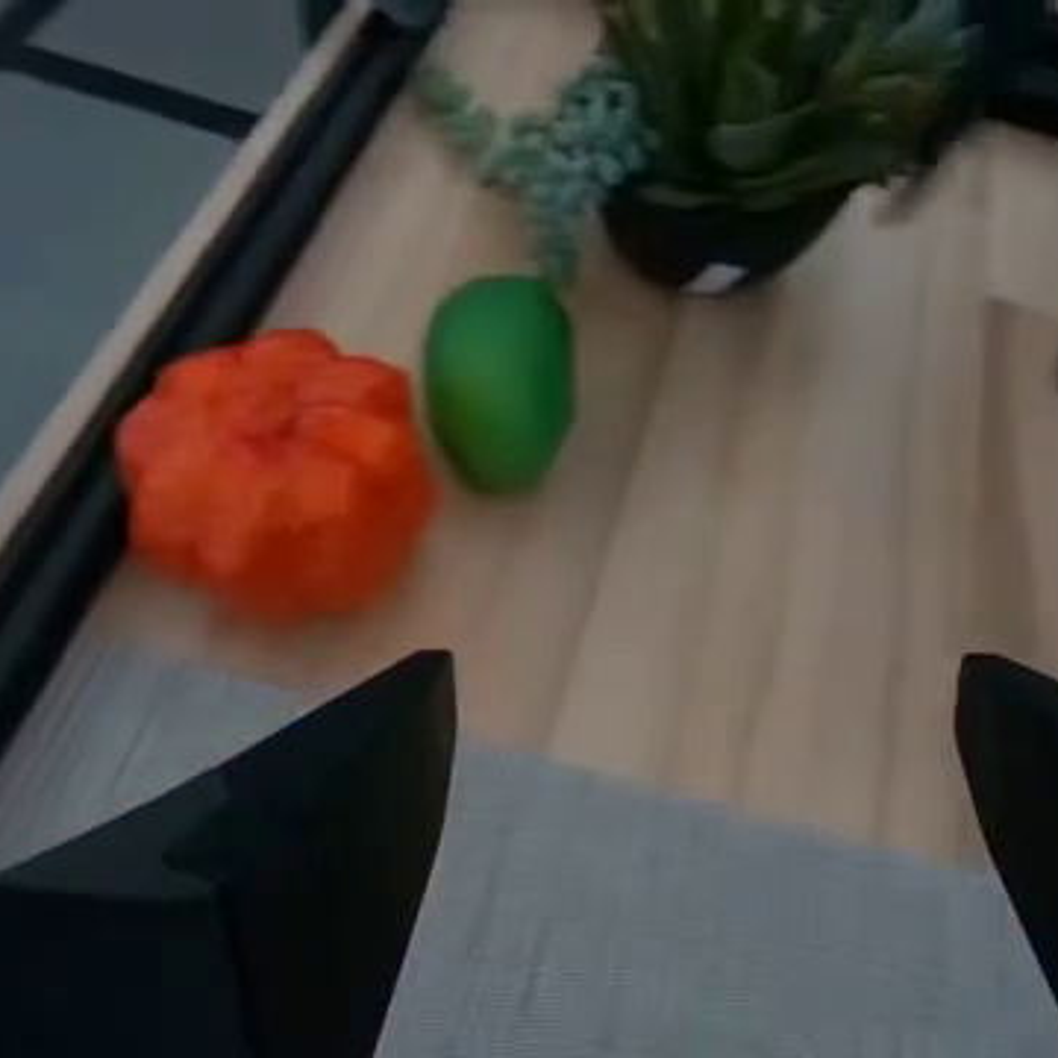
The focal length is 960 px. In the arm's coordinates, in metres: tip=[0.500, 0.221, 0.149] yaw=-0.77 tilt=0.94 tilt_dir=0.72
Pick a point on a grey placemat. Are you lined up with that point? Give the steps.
Grey placemat: at (653, 927)
Going straight down, the gripper lands at: (610, 948)
Offset right in the image ≈ 0.011 m
Offset up in the image ≈ 0.005 m
Image right, in the arm's axes = (cos(yaw), sin(yaw)) = (cos(-0.77), sin(-0.77)) = (0.718, -0.696)
Image up, in the arm's axes = (-sin(yaw), cos(yaw)) = (0.696, 0.718)
Move = offset right × image right + offset up × image up = 0.011 × (0.718, -0.696) + 0.005 × (0.696, 0.718) = (0.011, -0.004) m
Goal = tip + move = (0.500, 0.221) + (0.011, -0.004) = (0.511, 0.217) m
Length of the move = √(0.011² + (-0.004)²) = 0.012 m
Lined up (within 0.02 m)? 0.012 < 0.02, so yes
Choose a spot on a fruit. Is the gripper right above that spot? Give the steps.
Fruit: at (498, 351)
Going straight down, the gripper lands at: (610, 948)
Offset right in the image ≈ -0.039 m
Offset up in the image ≈ 0.147 m
Image right, in the arm's axes = (cos(yaw), sin(yaw)) = (cos(-0.77), sin(-0.77)) = (0.718, -0.696)
Image up, in the arm's axes = (-sin(yaw), cos(yaw)) = (0.696, 0.718)
Move = offset right × image right + offset up × image up = -0.039 × (0.718, -0.696) + 0.147 × (0.696, 0.718) = (0.074, 0.133) m
Goal = tip + move = (0.500, 0.221) + (0.074, 0.133) = (0.574, 0.354) m
Length of the move = √(0.074² + 0.133²) = 0.152 m
Lined up (within 0.02 m)? 0.152 ≥ 0.02, so no
